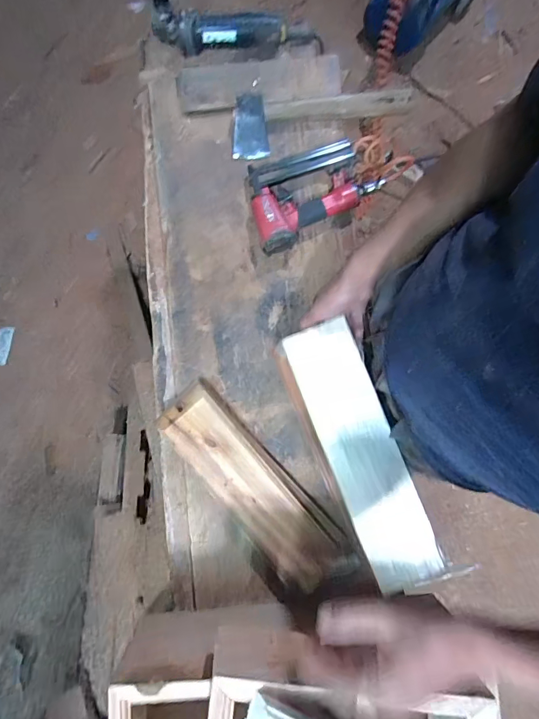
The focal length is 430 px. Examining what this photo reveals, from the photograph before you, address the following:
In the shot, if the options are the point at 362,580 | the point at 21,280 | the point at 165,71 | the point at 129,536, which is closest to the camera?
the point at 362,580

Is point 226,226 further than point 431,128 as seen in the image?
No

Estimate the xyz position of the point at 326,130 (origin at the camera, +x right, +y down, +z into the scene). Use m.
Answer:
(0.114, -0.464, 0.840)

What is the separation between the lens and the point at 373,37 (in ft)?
4.849

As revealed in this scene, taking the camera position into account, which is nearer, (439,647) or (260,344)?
(439,647)

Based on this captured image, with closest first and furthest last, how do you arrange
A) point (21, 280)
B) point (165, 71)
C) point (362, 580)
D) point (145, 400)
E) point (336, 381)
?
point (336, 381), point (362, 580), point (165, 71), point (145, 400), point (21, 280)

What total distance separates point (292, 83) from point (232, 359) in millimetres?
560

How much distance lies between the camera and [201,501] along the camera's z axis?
78.2cm

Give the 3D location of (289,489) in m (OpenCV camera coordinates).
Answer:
(0.034, 0.225, 0.761)

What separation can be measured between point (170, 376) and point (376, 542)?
17.48 inches

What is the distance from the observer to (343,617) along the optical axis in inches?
16.20

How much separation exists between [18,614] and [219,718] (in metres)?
1.481

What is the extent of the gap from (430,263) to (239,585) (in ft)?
2.093

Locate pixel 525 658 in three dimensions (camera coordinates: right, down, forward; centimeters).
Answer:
(20.5, 23.8, 36.4)

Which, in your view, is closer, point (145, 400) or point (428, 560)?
point (428, 560)

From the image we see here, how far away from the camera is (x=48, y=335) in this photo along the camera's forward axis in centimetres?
168.0

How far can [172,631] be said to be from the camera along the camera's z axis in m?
0.716

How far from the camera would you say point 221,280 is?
32.22 inches

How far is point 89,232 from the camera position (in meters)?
1.710

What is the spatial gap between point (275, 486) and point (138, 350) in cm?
112.8

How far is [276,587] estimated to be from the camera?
0.778 metres

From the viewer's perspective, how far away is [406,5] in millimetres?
1414

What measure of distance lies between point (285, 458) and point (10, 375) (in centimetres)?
133.0
